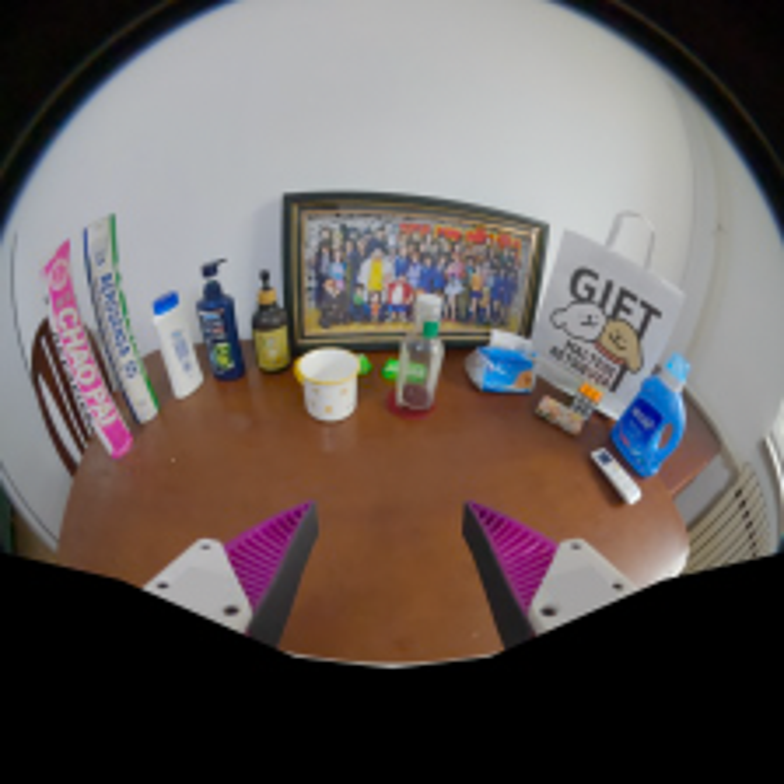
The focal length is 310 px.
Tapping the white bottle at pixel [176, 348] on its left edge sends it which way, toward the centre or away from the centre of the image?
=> toward the centre
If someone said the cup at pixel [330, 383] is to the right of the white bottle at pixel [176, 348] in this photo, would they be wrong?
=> no
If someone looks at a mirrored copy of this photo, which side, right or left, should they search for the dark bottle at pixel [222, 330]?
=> right
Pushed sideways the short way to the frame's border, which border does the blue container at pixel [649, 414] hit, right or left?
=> right
